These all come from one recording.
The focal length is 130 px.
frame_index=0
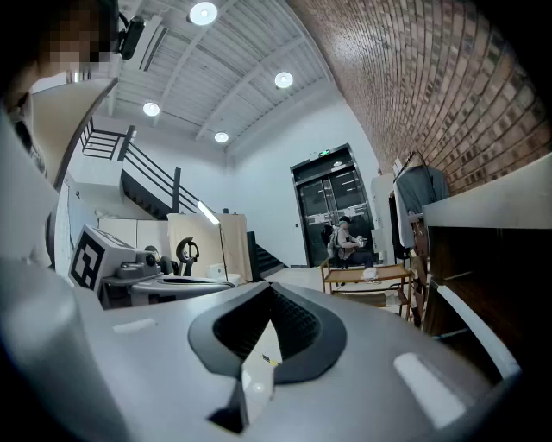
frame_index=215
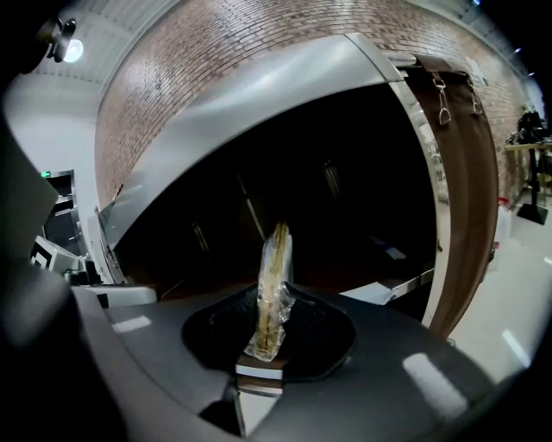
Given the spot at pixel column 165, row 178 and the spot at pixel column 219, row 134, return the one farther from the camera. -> The spot at pixel column 165, row 178
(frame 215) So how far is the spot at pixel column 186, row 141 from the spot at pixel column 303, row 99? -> ~0.13 metres
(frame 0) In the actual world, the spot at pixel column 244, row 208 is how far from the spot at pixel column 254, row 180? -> ~1.21 metres
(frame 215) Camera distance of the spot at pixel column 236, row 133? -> ~0.11 metres
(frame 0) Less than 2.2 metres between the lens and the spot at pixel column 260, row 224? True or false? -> False
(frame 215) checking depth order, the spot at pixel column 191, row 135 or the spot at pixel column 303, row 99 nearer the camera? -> The spot at pixel column 303, row 99
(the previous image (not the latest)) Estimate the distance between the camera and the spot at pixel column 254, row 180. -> ~5.03 metres
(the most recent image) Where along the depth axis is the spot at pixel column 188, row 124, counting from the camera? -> ~0.11 metres
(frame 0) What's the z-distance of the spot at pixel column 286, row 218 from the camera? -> ~4.26 metres
